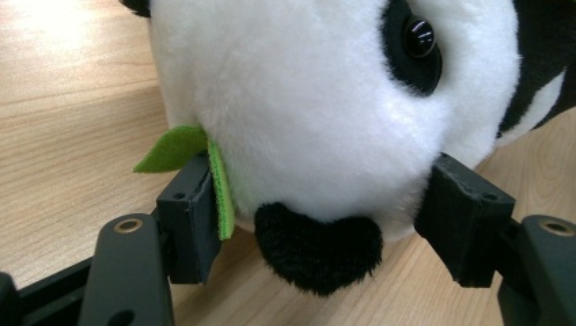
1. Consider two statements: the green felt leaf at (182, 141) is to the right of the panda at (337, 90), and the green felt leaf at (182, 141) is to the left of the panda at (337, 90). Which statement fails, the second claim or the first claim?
The first claim
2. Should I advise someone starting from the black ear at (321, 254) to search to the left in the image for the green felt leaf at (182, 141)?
Yes
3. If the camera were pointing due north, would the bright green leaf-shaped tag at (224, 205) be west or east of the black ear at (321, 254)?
West
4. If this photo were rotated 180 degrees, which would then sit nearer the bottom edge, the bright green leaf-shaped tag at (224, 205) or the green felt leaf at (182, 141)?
The green felt leaf
